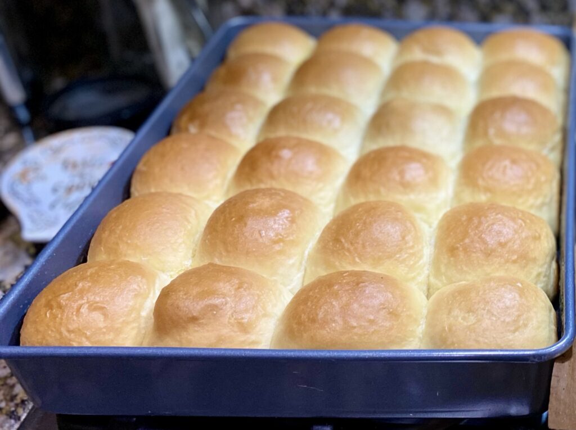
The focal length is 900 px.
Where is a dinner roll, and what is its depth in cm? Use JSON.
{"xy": [352, 314], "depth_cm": 36.5}
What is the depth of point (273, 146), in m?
0.465
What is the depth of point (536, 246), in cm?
39.9
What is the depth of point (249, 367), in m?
0.348
